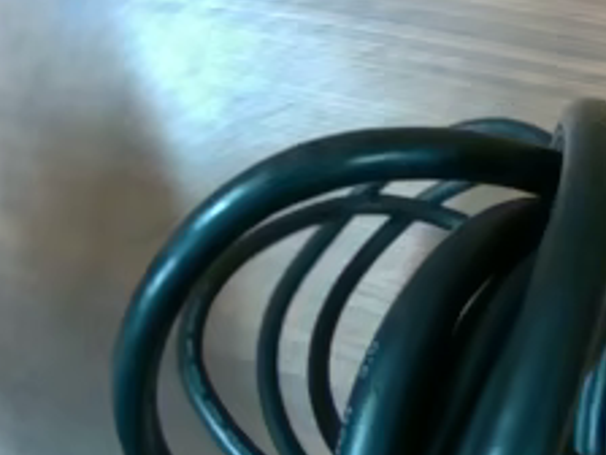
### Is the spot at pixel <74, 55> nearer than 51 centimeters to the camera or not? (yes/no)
yes

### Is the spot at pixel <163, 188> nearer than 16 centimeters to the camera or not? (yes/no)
no

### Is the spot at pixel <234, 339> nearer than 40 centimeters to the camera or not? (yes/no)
yes

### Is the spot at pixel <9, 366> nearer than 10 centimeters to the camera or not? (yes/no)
no

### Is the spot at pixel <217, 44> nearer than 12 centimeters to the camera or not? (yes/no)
no

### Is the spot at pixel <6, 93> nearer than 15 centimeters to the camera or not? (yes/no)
no

